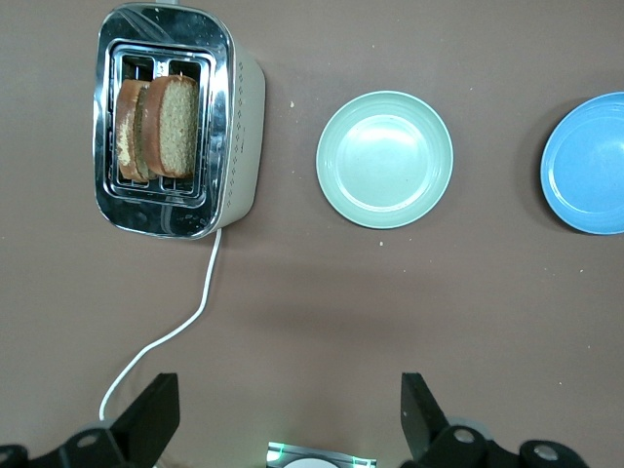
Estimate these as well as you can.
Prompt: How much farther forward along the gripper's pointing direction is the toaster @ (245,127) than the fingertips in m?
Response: 0.324

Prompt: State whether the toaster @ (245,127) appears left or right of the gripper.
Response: left

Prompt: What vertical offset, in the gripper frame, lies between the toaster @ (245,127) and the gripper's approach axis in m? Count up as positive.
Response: 0.173

